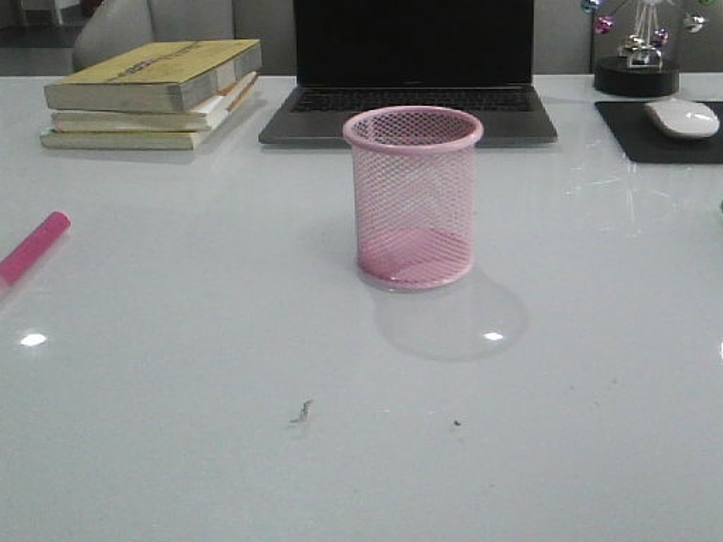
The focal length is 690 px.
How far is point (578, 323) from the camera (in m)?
0.417
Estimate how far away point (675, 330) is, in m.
0.410
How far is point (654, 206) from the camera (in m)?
0.571
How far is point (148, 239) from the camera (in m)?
0.524
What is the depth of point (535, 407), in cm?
35.2
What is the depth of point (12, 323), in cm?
42.1
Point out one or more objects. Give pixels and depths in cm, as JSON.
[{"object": "pink highlighter pen", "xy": [55, 225], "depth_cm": 51.1}, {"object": "grey laptop", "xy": [421, 7], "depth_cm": 86.4}, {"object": "ferris wheel desk toy", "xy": [636, 67], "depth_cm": 87.7}, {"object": "middle white book", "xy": [206, 115], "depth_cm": 70.6}, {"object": "white computer mouse", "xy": [674, 116], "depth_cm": 70.6}]
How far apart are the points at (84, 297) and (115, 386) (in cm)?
10.6
